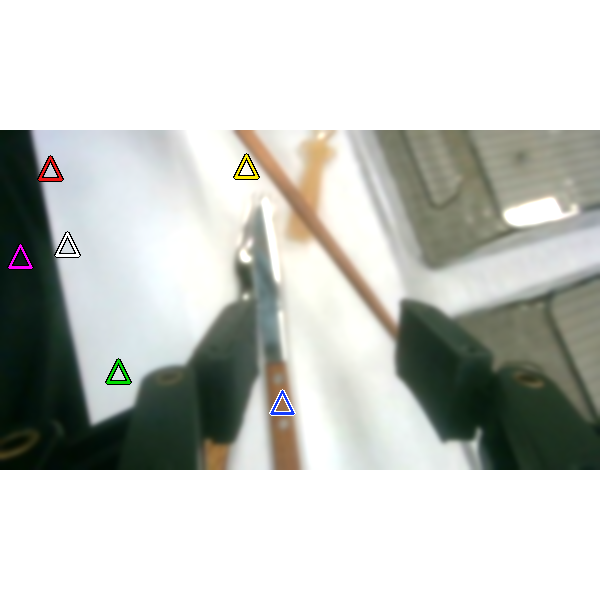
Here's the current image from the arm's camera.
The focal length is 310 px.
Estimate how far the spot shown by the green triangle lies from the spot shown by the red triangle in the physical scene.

About 142 mm

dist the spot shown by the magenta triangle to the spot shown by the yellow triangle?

About 164 mm

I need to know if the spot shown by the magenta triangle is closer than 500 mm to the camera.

Yes

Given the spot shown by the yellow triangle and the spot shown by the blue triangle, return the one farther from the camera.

The spot shown by the yellow triangle

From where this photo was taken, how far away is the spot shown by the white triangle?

About 194 mm

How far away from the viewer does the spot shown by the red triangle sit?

About 201 mm

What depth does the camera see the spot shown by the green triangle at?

About 184 mm

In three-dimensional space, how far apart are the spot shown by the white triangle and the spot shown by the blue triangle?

About 168 mm

